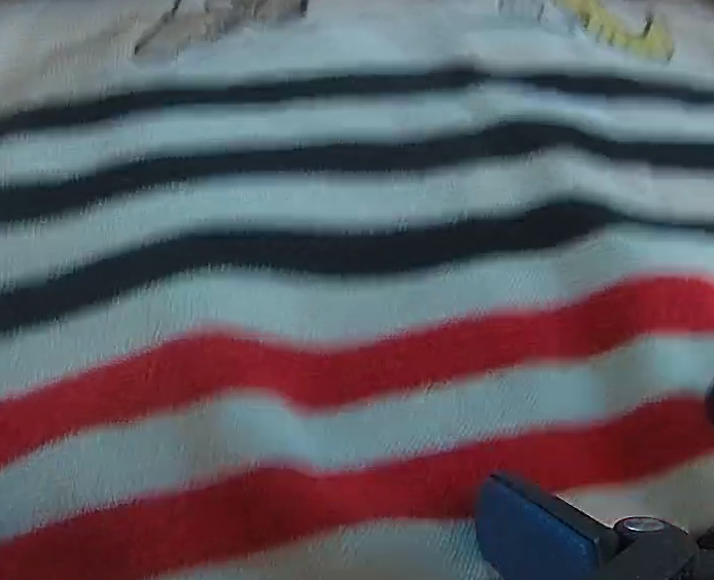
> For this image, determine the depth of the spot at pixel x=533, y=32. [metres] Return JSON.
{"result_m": 0.282}
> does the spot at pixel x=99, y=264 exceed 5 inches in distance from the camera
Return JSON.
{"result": true}
